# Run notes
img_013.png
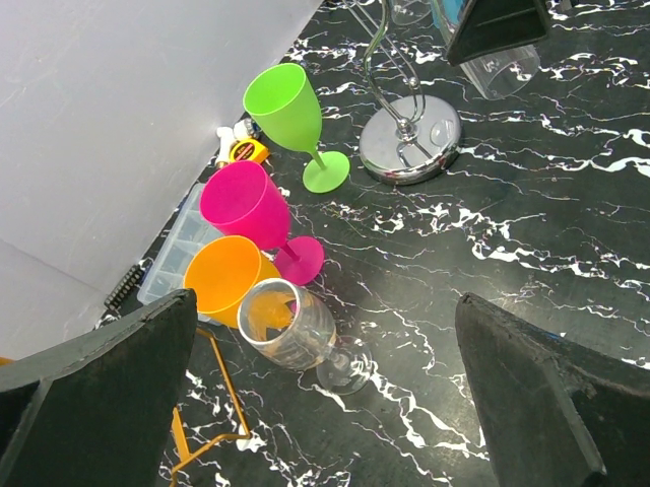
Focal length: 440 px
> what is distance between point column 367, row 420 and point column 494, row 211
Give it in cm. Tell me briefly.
Estimated: 28.2 centimetres.
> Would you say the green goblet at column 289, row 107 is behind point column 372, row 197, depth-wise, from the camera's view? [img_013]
No.
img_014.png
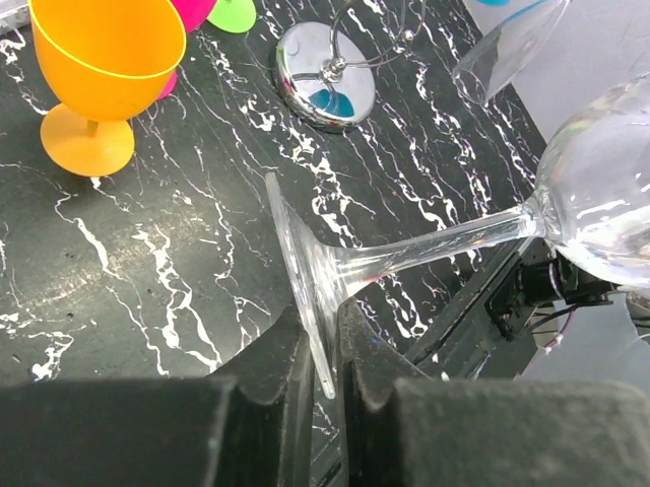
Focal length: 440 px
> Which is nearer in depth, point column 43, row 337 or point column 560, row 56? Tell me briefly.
Point column 43, row 337, it seems.
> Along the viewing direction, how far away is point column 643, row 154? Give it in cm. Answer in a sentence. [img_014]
Its depth is about 11.5 centimetres.
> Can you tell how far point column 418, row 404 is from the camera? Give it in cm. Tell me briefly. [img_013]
Somewhere near 45.1 centimetres.
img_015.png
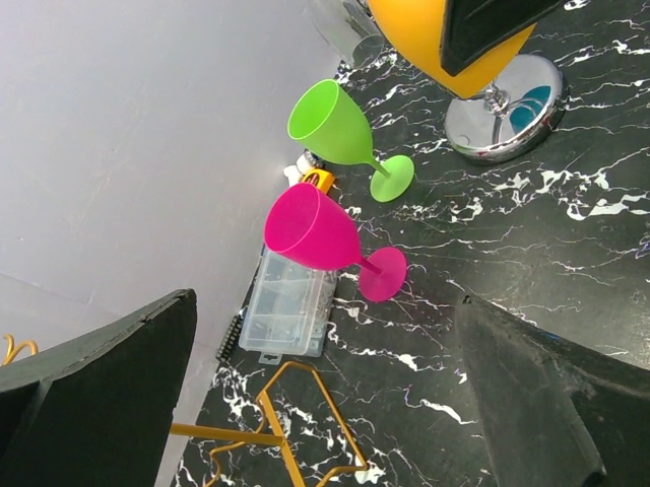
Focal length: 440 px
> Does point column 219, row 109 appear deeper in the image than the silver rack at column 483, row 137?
Yes.
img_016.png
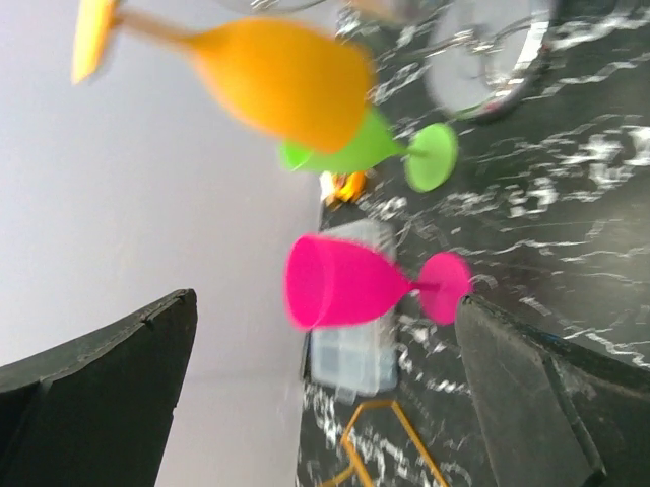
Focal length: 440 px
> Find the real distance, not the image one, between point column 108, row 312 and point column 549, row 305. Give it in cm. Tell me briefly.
Straight line: 51.3 centimetres.
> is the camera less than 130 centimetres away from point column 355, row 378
Yes.
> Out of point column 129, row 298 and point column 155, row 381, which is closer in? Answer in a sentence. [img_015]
The nearer one is point column 155, row 381.
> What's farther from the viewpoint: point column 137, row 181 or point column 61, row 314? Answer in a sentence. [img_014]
My answer is point column 137, row 181.
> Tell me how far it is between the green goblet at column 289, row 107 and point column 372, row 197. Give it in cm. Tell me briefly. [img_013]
Estimated: 17.0 centimetres.
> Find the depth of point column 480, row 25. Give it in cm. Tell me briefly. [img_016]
Maybe 42.3 centimetres.
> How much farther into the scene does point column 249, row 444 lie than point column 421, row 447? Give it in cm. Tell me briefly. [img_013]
Close to 7.1 centimetres.
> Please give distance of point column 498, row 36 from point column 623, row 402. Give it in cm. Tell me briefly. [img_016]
Roughly 41.5 centimetres in a straight line.
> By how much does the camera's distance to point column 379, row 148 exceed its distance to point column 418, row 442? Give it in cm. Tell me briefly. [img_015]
23.4 centimetres behind.
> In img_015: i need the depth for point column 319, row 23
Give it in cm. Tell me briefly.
Roughly 84.3 centimetres.
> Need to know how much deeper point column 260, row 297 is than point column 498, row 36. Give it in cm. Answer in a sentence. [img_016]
Point column 260, row 297 is 27.0 centimetres farther back.
